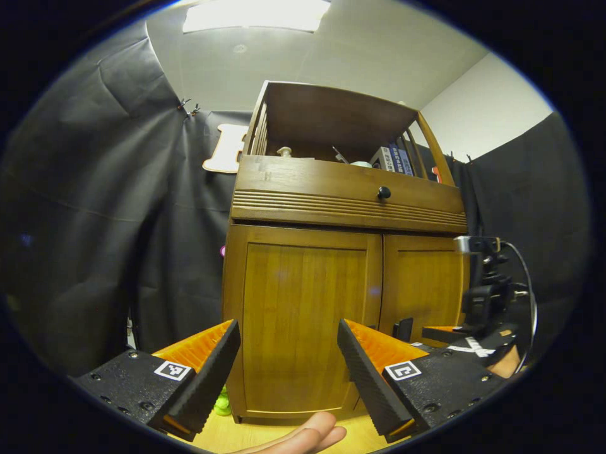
Operator: Can you see a cabinet?
Robot: yes
